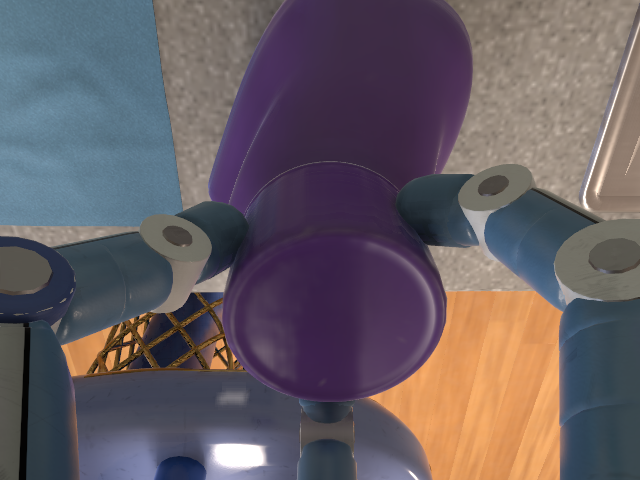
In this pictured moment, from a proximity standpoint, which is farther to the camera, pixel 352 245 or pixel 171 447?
pixel 171 447

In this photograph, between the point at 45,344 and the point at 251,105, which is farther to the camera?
the point at 251,105

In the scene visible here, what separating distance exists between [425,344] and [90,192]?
0.369m

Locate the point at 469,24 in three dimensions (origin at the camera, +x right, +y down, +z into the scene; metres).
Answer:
(0.113, -0.162, 0.342)

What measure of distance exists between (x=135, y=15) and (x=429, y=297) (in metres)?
0.327

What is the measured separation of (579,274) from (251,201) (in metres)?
0.093

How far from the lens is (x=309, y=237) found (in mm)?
101

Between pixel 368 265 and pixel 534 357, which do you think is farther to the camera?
pixel 534 357

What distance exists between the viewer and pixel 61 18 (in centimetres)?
33.2

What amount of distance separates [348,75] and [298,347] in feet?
0.287

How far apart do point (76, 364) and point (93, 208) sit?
1.563 metres

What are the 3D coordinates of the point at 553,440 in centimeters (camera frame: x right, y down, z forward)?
(102.8, 88.3, 200.2)

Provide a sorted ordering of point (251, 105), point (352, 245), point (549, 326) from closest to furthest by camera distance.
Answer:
point (352, 245), point (251, 105), point (549, 326)

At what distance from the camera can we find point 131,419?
466mm

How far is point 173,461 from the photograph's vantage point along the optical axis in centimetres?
46.2

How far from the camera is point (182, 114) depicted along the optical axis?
14.52 inches

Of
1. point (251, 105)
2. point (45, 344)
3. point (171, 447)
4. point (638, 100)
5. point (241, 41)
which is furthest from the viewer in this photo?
point (171, 447)

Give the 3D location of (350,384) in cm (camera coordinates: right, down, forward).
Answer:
(0.8, 3.9, 12.3)

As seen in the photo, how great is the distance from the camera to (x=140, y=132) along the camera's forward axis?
0.374m

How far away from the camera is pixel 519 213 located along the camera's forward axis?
8.9 cm

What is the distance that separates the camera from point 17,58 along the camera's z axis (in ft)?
1.125

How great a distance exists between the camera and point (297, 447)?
18.51 inches

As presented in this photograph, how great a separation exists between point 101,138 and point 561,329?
38.7 centimetres
